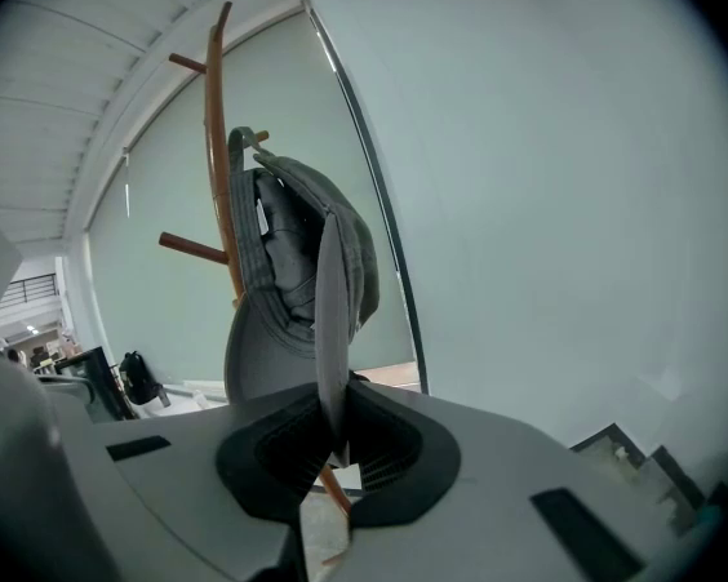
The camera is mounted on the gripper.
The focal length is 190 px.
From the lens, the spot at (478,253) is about 44.3 centimeters away.
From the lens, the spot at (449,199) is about 41.8 centimeters away.
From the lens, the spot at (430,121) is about 37.1 centimeters away.
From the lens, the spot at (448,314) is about 52.0 centimeters away.
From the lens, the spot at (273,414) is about 6.6 centimeters away.
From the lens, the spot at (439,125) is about 37.1 centimeters away.
